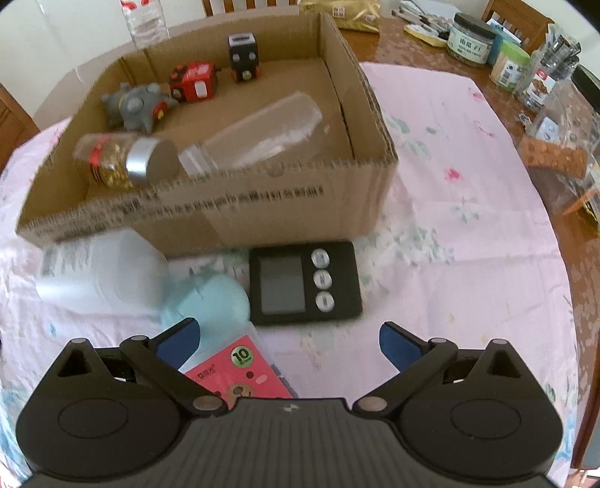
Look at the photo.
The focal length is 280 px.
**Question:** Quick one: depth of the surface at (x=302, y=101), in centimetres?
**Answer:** 15.3 centimetres, roughly.

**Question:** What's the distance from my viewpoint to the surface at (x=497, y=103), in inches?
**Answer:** It's about 10.1 inches away.

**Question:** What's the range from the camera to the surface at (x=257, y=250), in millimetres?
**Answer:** 182 millimetres, roughly.

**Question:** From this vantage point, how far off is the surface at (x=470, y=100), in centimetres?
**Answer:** Its depth is about 25.0 centimetres.

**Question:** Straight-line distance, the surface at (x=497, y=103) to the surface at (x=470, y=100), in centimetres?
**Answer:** roughly 5.9 centimetres

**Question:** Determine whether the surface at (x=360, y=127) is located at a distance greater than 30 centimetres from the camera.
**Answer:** Nope.

